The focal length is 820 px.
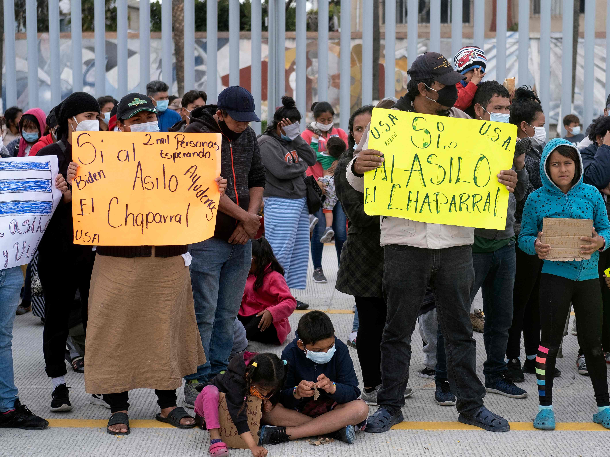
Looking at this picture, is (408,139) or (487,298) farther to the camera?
(487,298)

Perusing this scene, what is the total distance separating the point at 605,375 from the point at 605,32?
15.2 metres

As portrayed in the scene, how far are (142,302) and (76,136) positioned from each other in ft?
3.12

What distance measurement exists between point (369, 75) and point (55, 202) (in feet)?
30.1

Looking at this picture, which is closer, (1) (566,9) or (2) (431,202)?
(2) (431,202)

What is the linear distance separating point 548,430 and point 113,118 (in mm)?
3111

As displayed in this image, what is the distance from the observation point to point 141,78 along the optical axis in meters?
12.6

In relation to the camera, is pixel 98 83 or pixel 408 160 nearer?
pixel 408 160

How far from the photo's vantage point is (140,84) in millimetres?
13316

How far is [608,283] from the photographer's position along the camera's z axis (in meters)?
4.78

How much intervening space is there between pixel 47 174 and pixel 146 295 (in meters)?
0.86

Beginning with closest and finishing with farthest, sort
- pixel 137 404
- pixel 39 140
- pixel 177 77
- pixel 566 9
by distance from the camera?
pixel 137 404 < pixel 39 140 < pixel 566 9 < pixel 177 77

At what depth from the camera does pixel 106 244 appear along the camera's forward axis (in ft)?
14.6

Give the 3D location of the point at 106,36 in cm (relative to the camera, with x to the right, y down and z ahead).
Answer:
(-439, -425, 1847)

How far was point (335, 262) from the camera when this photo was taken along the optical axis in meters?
10.3

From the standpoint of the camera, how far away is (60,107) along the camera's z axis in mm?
4826

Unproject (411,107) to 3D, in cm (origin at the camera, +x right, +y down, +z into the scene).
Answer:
(59, -68, 457)

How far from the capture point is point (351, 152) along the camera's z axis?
4.83 metres

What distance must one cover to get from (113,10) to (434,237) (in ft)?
98.1

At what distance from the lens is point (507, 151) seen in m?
4.45

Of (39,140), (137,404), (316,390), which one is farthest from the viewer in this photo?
(39,140)

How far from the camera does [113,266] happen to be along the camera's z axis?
4517 mm

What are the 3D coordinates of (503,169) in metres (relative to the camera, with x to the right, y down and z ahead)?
(1.09, -0.32, 4.44)
